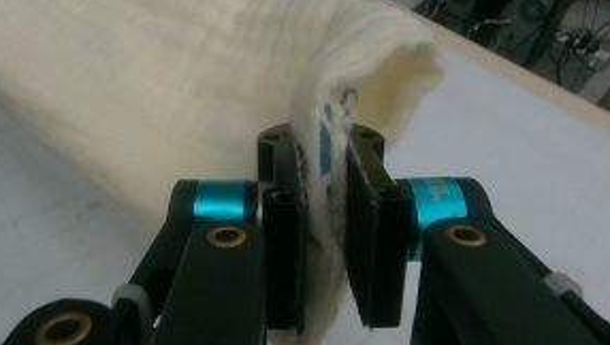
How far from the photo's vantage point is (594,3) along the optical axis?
240.9cm

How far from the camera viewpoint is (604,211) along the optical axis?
0.310m

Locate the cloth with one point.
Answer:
(82,52)

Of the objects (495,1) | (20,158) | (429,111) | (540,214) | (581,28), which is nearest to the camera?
(20,158)

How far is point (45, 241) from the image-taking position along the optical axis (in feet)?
0.756

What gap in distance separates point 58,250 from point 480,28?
167.7 cm

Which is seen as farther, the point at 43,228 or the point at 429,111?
the point at 429,111

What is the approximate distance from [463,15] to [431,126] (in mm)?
1431

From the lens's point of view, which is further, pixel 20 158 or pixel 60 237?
pixel 20 158

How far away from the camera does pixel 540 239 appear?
0.931ft

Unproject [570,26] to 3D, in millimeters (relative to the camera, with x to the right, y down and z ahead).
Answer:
(1188, -660, 2137)

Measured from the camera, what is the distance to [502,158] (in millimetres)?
334

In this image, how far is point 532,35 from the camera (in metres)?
1.599

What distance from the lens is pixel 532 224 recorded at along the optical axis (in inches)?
11.51

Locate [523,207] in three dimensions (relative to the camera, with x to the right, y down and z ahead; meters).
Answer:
(0.135, 0.021, 0.301)

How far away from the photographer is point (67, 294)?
0.213 m

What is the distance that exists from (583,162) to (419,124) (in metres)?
0.116

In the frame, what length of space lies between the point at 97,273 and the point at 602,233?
0.290m
